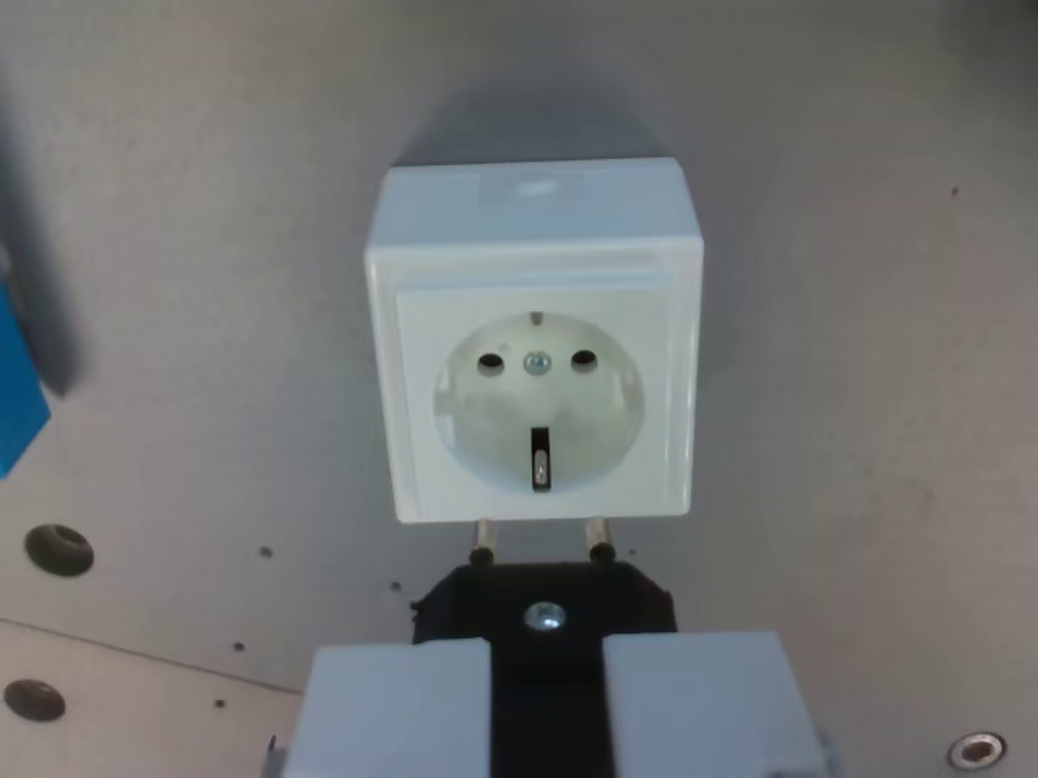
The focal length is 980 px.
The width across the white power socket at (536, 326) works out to 5.9 cm.
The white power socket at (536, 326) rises 5.1 cm from the table.
